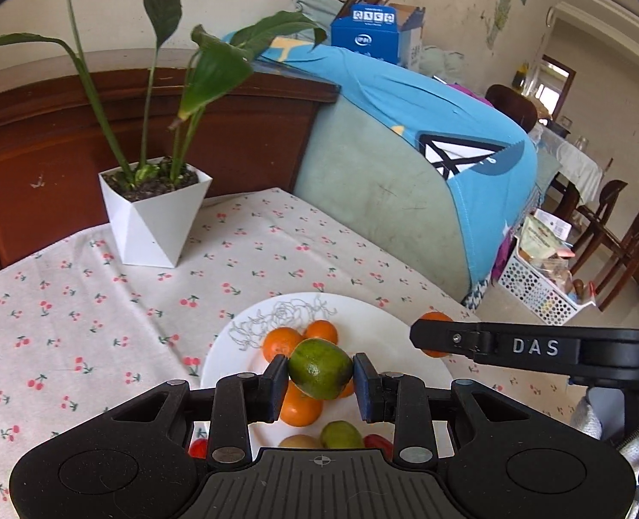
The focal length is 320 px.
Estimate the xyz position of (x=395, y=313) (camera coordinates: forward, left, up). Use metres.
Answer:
(0.320, -0.079, -0.055)

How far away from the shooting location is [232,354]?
0.717ft

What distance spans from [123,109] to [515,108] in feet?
6.626

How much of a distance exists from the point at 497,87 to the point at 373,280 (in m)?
1.970

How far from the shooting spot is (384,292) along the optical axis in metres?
0.342

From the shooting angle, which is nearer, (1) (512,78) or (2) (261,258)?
(2) (261,258)

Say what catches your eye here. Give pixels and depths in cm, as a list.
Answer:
- white pot (151, 220): 24.0 cm
- green fruit (320, 368): 13.5 cm
- white plate (391, 331): 28.3 cm
- cherry tablecloth (108, 314): 22.3 cm

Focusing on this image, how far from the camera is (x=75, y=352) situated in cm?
18.4

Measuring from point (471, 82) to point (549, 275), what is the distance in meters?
1.267

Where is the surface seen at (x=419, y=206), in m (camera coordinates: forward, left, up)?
(0.411, -0.133, 0.072)

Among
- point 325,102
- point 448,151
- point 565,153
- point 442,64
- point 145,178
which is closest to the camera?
point 145,178

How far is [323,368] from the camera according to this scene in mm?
135

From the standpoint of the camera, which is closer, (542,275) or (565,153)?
(542,275)

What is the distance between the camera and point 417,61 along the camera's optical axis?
631 millimetres

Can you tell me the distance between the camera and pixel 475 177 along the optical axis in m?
0.348

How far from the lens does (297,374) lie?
0.138 m

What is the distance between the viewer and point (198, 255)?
318 millimetres

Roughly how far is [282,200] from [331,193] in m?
0.085
